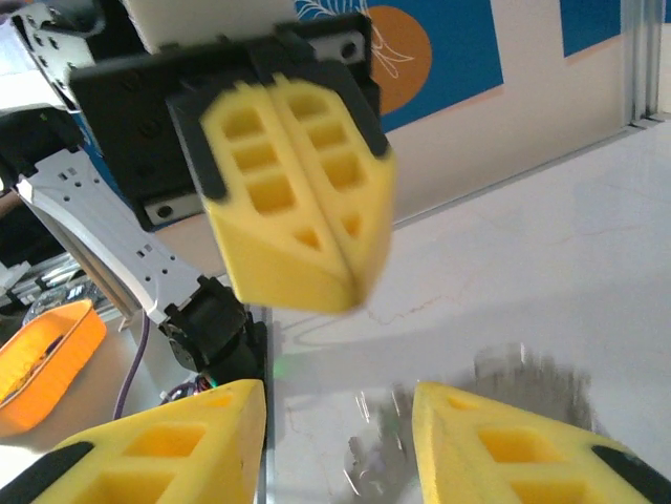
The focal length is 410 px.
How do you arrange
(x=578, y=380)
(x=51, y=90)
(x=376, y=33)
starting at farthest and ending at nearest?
(x=376, y=33), (x=578, y=380), (x=51, y=90)

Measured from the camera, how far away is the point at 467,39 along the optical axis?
65.7 cm

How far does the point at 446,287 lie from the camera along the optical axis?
53.5 cm

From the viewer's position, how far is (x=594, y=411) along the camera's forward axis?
0.344 meters

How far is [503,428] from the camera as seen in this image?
71 mm

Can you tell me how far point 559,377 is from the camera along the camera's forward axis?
37.9cm

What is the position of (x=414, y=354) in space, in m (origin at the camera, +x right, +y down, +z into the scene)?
(0.091, 0.115, 0.463)

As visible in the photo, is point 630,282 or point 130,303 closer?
point 630,282

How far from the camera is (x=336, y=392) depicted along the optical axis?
1.509 ft

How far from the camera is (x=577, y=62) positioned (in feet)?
2.302

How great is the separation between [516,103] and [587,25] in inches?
6.13

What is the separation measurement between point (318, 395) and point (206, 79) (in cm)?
40.6

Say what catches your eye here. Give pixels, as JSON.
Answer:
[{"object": "orange tray", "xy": [42, 357]}]

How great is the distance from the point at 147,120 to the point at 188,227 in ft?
2.133

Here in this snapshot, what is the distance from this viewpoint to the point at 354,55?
0.152 meters

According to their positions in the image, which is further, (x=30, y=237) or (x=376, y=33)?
(x=30, y=237)

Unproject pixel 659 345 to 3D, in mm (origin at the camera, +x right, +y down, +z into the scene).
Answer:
(295, 85, 368)

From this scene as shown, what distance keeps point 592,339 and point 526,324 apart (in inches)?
2.45
